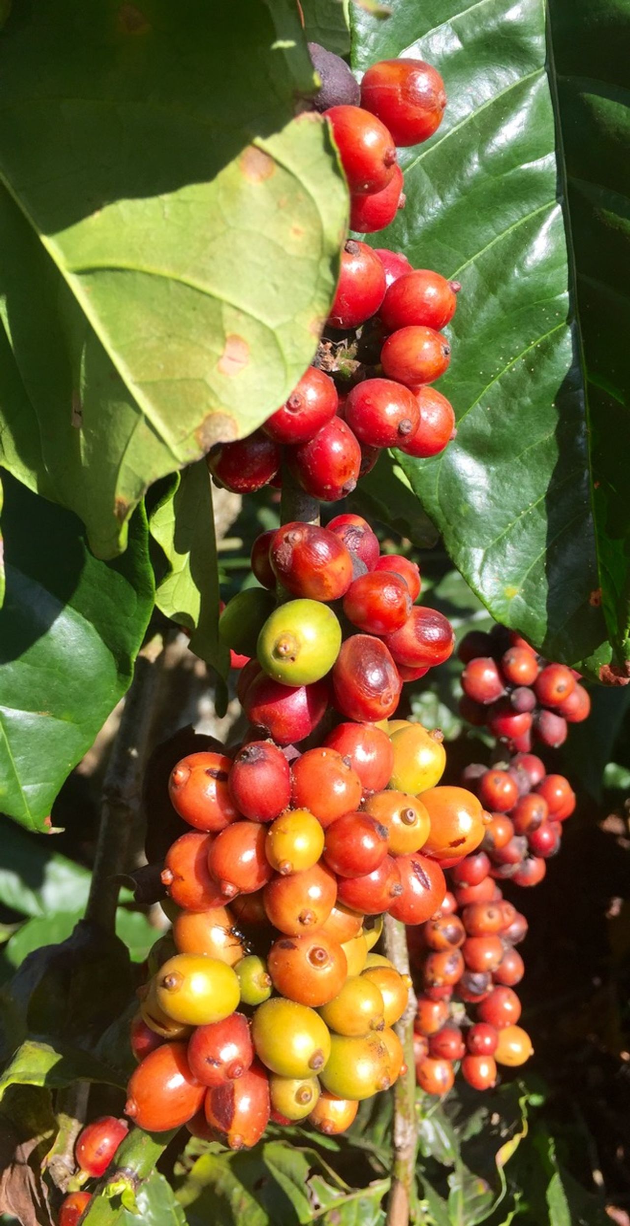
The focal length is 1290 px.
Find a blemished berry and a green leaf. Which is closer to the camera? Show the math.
Blemished berry: at (357, 286), depth ≈ 21.7 cm
Green leaf: at (190, 563), depth ≈ 25.9 cm
Depths: 21.7 < 25.9
Closer to the camera: blemished berry
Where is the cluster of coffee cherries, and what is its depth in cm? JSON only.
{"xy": [363, 309], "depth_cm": 22.1}
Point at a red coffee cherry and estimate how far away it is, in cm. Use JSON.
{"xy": [363, 147], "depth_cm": 20.7}
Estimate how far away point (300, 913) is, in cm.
21.0
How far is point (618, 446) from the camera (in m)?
0.266
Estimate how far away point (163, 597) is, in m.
0.258
